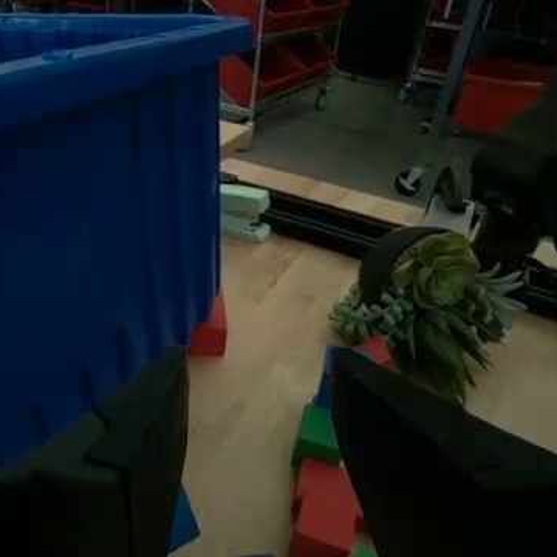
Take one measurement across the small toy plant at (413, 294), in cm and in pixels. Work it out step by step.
Actual span ≈ 11.9 cm
Endpoints: (362, 262), (489, 342)
Apparent span = √((489 - 362)² + (342 - 262)²) = 150 px
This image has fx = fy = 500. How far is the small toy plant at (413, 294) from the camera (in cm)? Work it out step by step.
Distance = focal length · actual span / apparent span = 500 · 11.9 / 150 = 39.7 cm
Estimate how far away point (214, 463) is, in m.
0.33
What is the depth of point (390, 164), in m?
2.71
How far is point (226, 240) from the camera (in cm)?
57.2
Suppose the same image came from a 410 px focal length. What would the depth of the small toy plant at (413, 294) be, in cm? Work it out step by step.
Distance = focal length · actual span / apparent span = 410 · 11.9 / 150 = 32.5 cm
